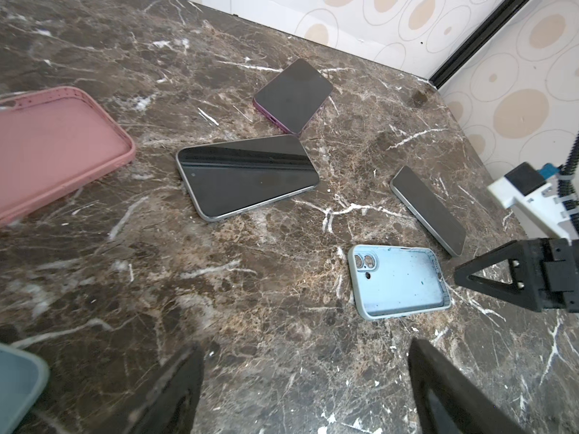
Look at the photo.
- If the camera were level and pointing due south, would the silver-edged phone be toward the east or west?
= west
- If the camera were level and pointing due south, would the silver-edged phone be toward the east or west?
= west
